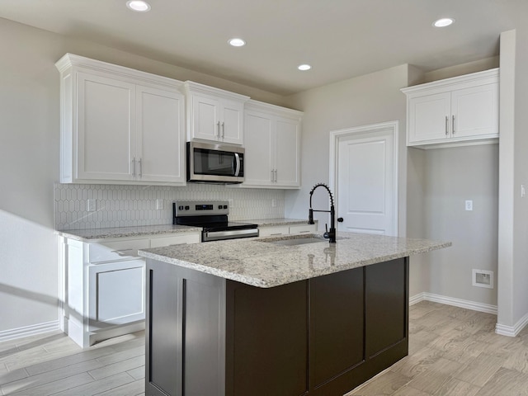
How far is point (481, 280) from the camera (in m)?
4.00
